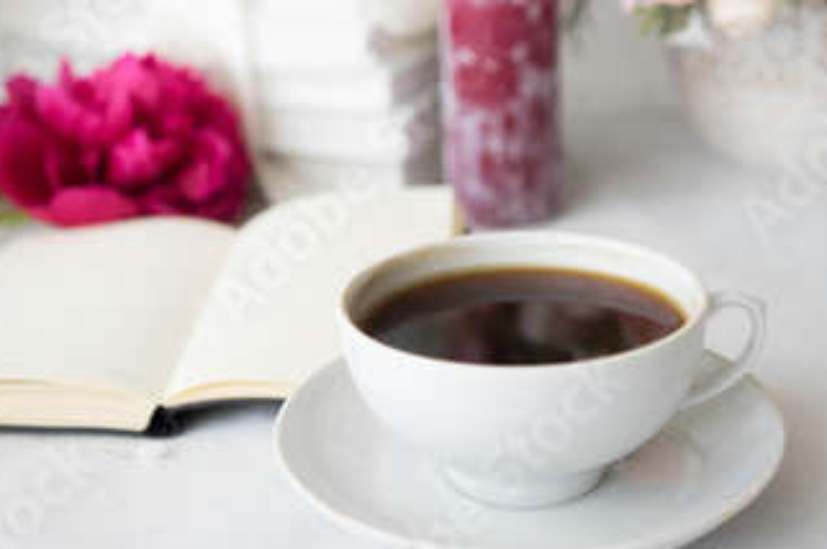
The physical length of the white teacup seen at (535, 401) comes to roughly 122 millimetres.
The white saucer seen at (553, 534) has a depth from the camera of 543 millimetres.
